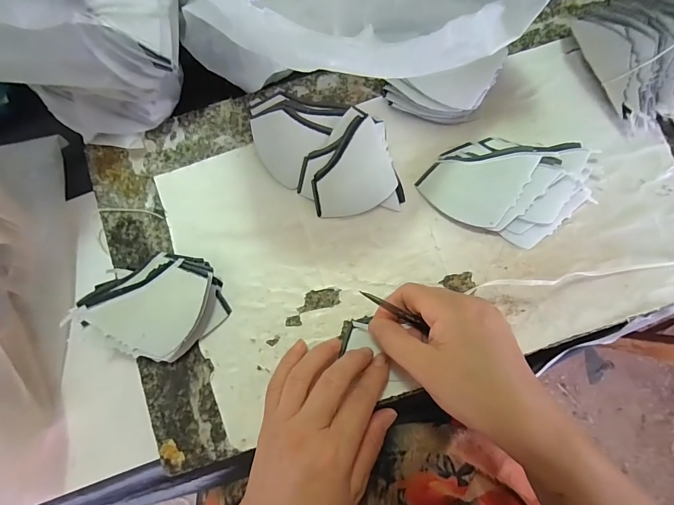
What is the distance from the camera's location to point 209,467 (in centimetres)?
40.6

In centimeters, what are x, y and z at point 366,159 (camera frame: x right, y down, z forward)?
(2.5, -8.1, 30.8)

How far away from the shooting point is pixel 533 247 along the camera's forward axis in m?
0.307

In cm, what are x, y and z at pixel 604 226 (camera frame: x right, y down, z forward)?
(23.4, -2.3, 31.0)

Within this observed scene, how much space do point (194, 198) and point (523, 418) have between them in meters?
0.297

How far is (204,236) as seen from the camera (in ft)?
1.017

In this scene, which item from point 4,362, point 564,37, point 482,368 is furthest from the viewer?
point 564,37

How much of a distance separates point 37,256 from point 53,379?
11.1 centimetres

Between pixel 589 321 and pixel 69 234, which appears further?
pixel 69 234

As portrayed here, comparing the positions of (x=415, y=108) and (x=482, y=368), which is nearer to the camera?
(x=482, y=368)

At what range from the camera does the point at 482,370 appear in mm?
216

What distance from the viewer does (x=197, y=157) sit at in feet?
1.055

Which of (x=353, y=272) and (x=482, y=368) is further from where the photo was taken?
(x=353, y=272)

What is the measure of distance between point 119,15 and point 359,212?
21.9 centimetres

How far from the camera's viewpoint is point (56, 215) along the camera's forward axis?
32.0 centimetres

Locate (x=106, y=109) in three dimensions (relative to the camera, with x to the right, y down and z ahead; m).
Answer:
(-0.197, -0.122, 0.302)

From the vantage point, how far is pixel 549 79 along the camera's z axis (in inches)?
12.84

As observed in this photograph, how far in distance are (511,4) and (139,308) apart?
35.4cm

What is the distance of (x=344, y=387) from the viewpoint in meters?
0.252

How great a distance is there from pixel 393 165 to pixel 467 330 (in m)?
0.161

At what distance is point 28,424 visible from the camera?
10.98 inches

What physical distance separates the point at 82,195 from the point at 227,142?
0.160 m

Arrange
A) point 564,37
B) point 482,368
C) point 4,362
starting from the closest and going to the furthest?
point 482,368, point 4,362, point 564,37
